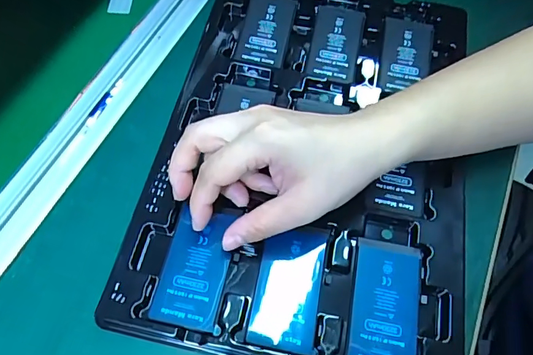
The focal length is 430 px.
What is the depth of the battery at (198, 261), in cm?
29.1
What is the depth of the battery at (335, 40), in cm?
38.5
